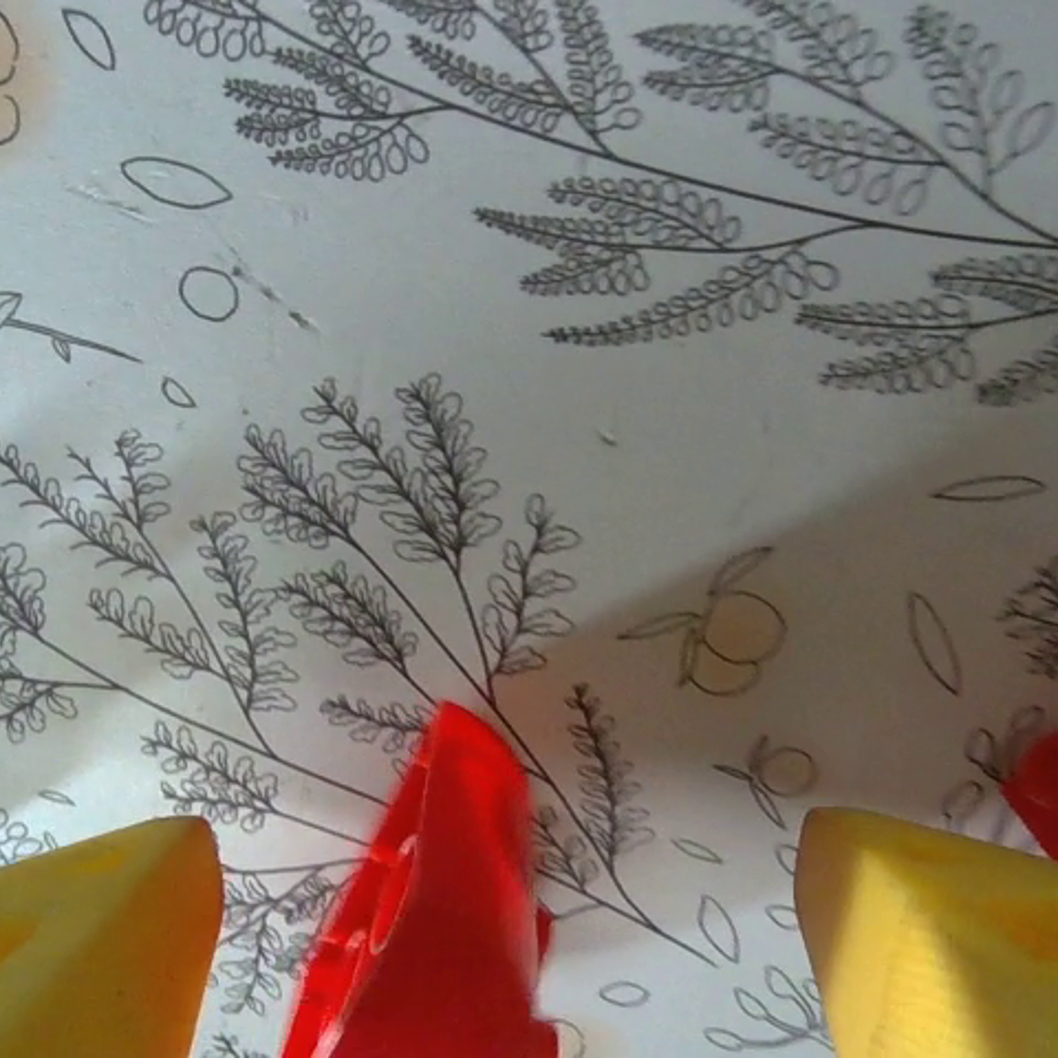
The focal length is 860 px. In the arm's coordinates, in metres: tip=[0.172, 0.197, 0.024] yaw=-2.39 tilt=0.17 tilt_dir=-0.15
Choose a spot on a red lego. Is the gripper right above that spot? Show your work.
Red lego: pixel (433, 946)
Where the gripper would land: (511, 856)
Gap right in the image: about -0.006 m
Gap up in the image: about -0.001 m
Image right, in the arm's axes = (cos(yaw), sin(yaw)) = (cos(-2.39), sin(-2.39)) = (-0.731, -0.683)
Image up, in the arm's axes = (-sin(yaw), cos(yaw)) = (0.683, -0.731)
Move = gap right * image right + gap up * image up = -0.006 * (-0.731, -0.683) + (-0.001) * (0.683, -0.731) = (0.004, 0.005) m
Goal = tip + move = (0.172, 0.197) + (0.004, 0.005) = (0.176, 0.202) m
Length of the move = sqrt(0.004^2 + 0.005^2) = 0.006 m
Lined up (within 0.02 m)? 0.006 < 0.02, so yes
